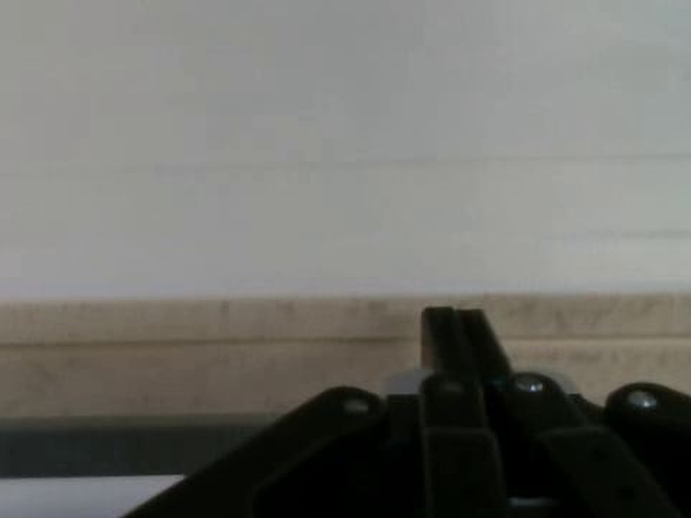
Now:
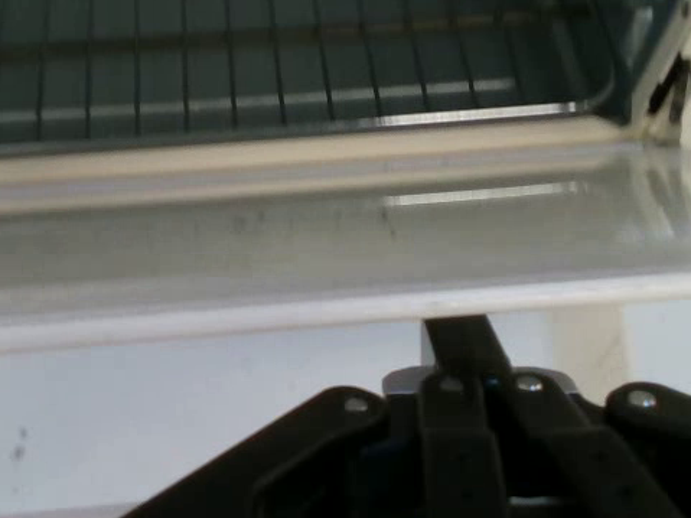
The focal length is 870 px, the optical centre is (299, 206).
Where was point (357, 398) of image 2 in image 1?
on the gripper
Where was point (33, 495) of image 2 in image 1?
out of view
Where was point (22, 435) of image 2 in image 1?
out of view
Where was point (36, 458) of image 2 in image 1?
out of view
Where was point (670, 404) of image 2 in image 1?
on the gripper
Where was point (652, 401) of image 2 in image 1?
on the gripper
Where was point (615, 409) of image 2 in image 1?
on the gripper
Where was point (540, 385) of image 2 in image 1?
on the gripper
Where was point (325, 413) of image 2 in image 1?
on the gripper
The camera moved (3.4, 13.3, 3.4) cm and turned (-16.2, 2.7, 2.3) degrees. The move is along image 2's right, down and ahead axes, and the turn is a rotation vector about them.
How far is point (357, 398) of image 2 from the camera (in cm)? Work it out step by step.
In image 1: it moves with the camera, so can't triangulate
Estimated depth ≈ 13.5 cm
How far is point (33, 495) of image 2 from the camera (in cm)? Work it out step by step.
In image 1: out of view, so can't triangulate
Estimated depth ≈ 34.9 cm
